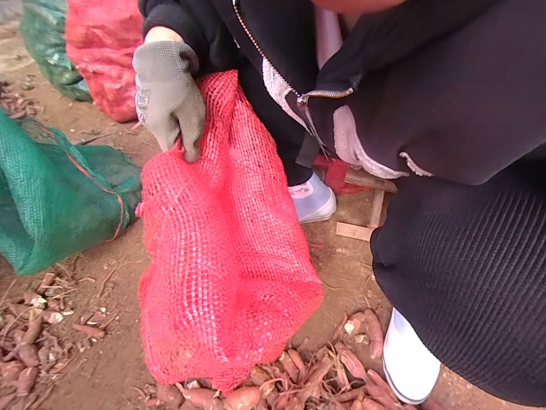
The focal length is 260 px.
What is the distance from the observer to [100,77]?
3.044 ft

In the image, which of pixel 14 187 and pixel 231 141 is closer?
pixel 231 141

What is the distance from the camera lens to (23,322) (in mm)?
564

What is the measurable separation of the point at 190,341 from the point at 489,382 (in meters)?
0.23

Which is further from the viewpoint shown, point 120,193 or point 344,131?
point 120,193

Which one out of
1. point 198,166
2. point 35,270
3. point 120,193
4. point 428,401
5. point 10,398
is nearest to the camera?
point 198,166

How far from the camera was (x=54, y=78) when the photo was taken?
1.04 m

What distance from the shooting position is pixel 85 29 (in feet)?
2.81

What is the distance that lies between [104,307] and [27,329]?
15.4cm

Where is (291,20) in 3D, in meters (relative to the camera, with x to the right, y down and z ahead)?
(0.014, -0.140, 0.197)

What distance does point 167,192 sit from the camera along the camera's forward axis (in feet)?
0.97

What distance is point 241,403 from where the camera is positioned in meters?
0.39

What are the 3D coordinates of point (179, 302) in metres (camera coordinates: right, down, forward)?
(-0.093, 0.096, 0.256)

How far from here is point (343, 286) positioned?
55.7 cm

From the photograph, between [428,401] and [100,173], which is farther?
[100,173]

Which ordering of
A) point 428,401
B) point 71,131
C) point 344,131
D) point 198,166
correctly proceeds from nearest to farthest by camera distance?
point 344,131 < point 198,166 < point 428,401 < point 71,131

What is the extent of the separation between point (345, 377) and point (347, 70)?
1.494ft

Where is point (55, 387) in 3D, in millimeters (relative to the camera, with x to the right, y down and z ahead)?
(-406, 340, 484)

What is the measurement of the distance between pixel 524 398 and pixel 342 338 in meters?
0.39

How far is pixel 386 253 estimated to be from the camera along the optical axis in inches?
7.36

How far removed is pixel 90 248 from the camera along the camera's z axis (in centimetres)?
67.4

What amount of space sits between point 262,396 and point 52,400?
39.3cm

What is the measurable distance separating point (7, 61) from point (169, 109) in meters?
1.70
